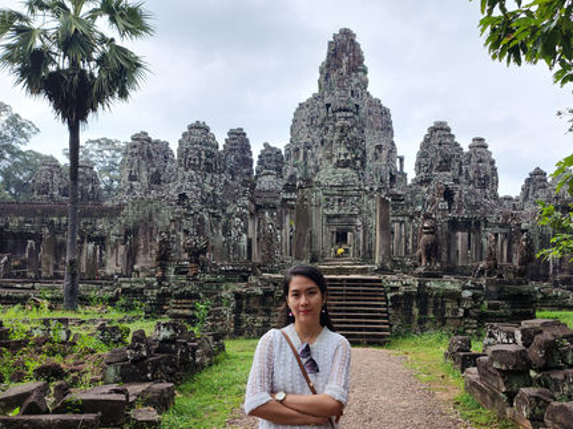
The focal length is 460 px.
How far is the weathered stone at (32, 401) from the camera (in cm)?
447.3
